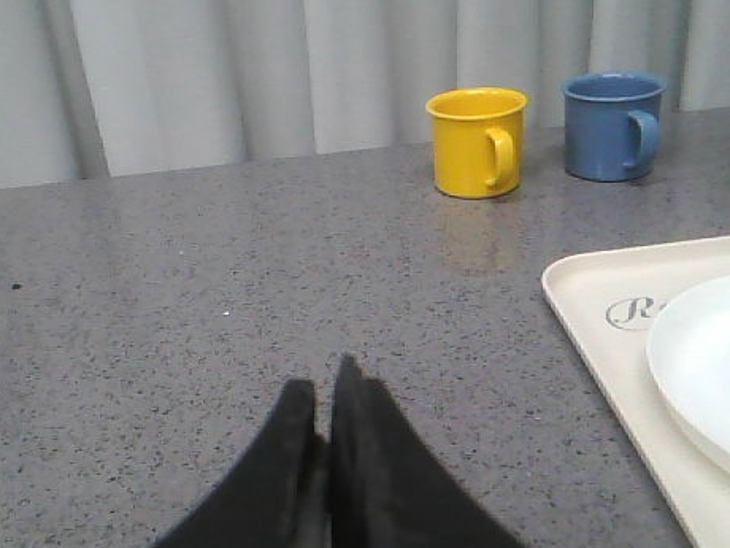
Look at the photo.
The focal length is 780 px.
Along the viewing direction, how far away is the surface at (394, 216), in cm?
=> Around 60.0 cm
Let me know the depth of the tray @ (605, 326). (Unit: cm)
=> Around 43.5 cm
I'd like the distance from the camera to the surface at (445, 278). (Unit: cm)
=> Around 50.3 cm
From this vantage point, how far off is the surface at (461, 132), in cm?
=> Around 59.4 cm
